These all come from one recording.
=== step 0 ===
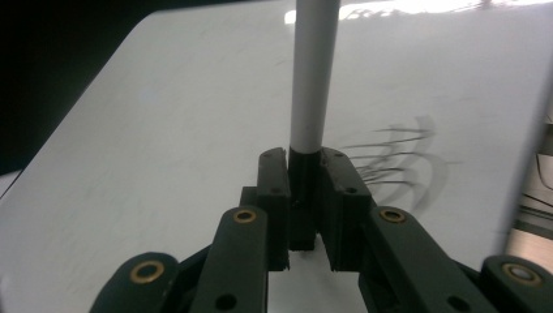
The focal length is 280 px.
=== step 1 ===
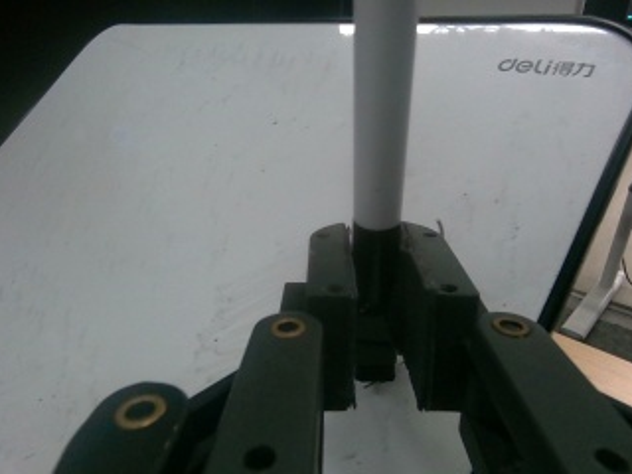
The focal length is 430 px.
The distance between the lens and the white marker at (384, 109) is 8 cm.
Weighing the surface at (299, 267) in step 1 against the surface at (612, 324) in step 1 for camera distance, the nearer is the surface at (299, 267) in step 1.
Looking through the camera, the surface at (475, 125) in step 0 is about 10 cm away.
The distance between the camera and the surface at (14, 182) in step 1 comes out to 30 cm.
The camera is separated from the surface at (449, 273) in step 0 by 5 cm.
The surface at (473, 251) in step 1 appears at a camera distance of 12 cm.
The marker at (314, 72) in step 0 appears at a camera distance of 8 cm.
